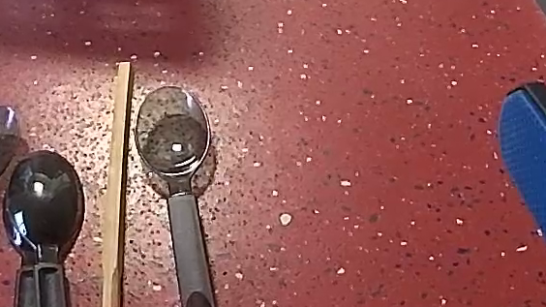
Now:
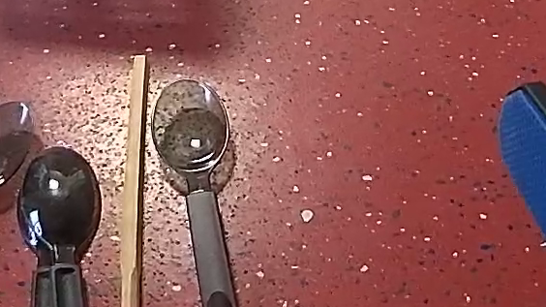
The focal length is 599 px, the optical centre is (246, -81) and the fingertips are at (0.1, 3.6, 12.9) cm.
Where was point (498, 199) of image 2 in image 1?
[475, 204]
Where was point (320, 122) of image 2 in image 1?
[301, 128]
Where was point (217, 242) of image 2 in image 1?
[197, 244]
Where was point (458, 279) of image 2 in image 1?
[434, 282]
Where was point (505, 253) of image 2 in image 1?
[481, 257]
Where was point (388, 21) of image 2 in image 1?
[370, 31]
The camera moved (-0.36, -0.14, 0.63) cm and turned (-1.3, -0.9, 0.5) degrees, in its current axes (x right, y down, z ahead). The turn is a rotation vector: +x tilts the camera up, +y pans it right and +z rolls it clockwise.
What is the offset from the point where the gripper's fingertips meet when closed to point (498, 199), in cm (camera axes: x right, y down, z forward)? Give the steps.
In image 1: (475, 204)
Lens distortion: too large to triangulate
Depth ≈ 20.0 cm
Right of the camera ≈ 9.8 cm
Down from the camera ≈ 10.9 cm
Offset = (right, down, depth) − fingertips = (9.8, 10.9, 20.0) − (0.1, 3.6, 12.9) = (9.7, 7.3, 7.1) cm
Is that point where the fingertips would close? no
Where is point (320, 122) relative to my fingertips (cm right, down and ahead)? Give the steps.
In image 1: (301, 128)
Lens distortion: small
With the camera's turn undone = (301, 128) rotated by (1.3, 0.9, -0.5) degrees = (312, 113)
Parallax in y = 113 − 122 = -9 px, too small to triangulate
Depth ≈ 24.6 cm
Right of the camera ≈ 3.2 cm
Down from the camera ≈ 8.7 cm
Offset = (right, down, depth) − fingertips = (3.2, 8.7, 24.6) − (0.1, 3.6, 12.9) = (3.1, 5.1, 11.7) cm
Is that point where the fingertips would close? no
